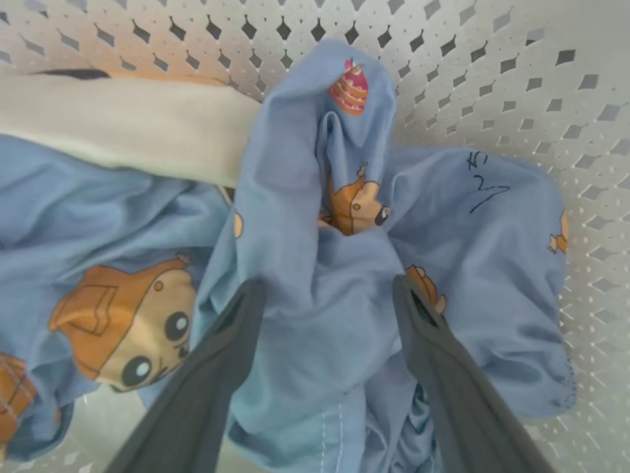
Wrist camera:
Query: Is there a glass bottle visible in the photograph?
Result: No, there is no glass bottle visible in the photograph.
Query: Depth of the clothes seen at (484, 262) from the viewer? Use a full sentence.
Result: The picture puts the clothes seen at (484, 262) at a depth of 10.5 cm.
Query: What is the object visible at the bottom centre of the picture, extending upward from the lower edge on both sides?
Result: It is a pair of dark grey gripper fingers.
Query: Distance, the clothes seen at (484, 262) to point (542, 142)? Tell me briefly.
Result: Straight-line distance, the clothes seen at (484, 262) to point (542, 142): 5.7 cm.
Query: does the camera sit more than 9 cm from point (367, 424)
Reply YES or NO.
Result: YES.
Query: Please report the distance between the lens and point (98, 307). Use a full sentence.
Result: Point (98, 307) is at a depth of 9.5 cm.
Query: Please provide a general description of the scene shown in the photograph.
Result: The photograph shows crumpled light blue fabric printed with brown cartoon animals, lying in what appears to be a pale container or surface perforated with diamond-shaped holes. A cream-coloured piece of material lies at the upper left. Two dark gripper fingers reach into the view from the bottom.
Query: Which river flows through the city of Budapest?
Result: The Danube flows through the city of Budapest.
